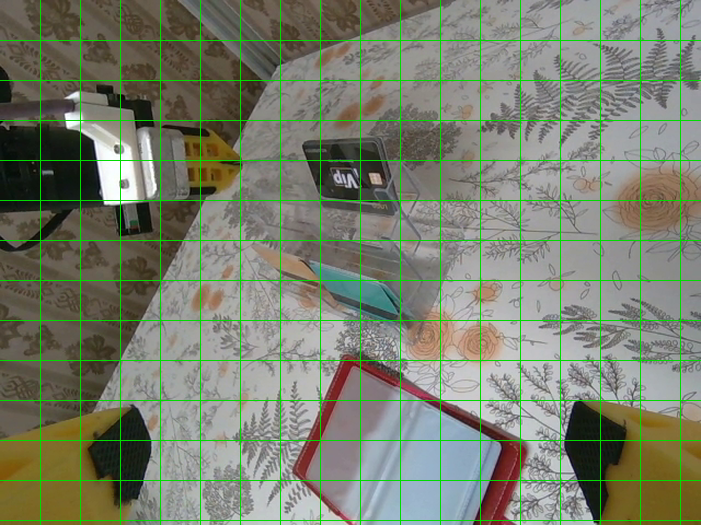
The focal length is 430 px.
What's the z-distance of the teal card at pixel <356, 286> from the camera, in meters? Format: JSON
{"result_m": 0.325}
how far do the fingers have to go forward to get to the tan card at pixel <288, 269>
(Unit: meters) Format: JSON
{"result_m": 0.292}
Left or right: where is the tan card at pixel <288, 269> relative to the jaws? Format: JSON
{"result": "left"}
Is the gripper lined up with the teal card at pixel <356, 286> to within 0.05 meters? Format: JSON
{"result": false}
